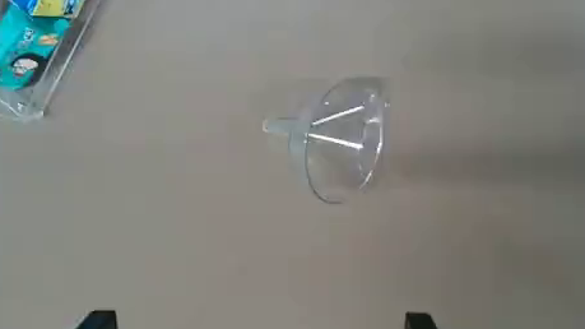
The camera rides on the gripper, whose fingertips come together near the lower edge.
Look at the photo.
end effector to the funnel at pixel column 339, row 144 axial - 34.6 centimeters.
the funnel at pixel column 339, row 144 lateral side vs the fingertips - Right.
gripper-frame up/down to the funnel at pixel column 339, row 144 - Up by 2.3 centimeters.
